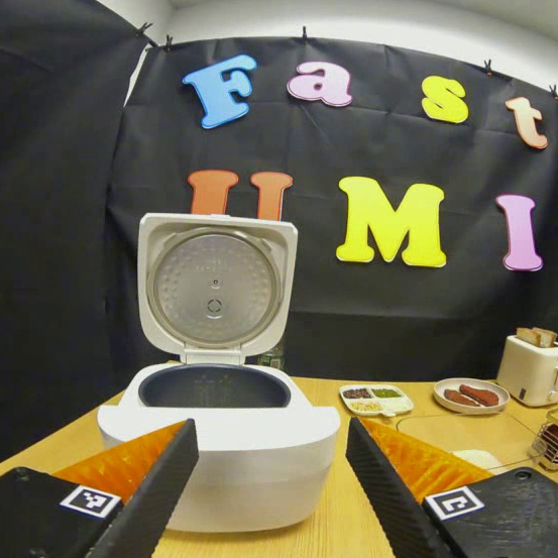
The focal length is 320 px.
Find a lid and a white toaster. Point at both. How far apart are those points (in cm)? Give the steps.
Lid: at (218, 258), depth ≈ 43.7 cm
White toaster: at (536, 367), depth ≈ 53.5 cm
Gap across the image ≈ 69.6 cm
Depth gap = 53.5 − 43.7 = 9.8 cm
Distance = √(gap across the image² + depth gap²) = √(69.6² + 9.8²) = 70.3 cm
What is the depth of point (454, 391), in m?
0.661
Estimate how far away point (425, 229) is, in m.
0.857
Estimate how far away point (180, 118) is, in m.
0.866
